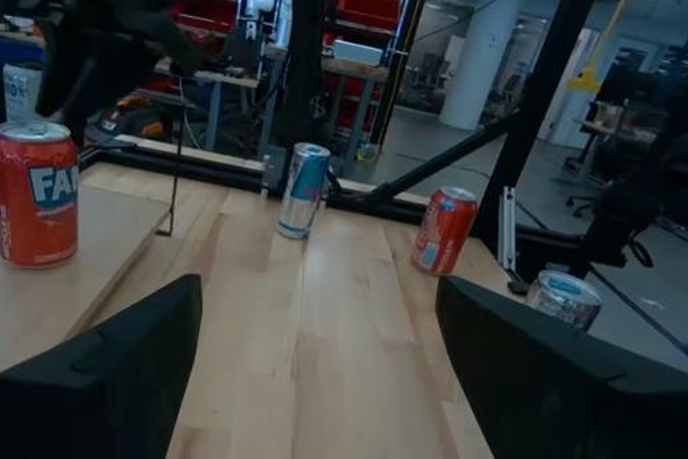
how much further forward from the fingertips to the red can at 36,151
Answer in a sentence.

Ignoring sideways offset, the red can at 36,151 is ahead of the fingertips along the approach axis by 24.6 centimetres.

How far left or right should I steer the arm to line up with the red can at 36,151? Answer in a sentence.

The off-center distance of the red can at 36,151 from the gripper centerline is 21.6 centimetres to the left.

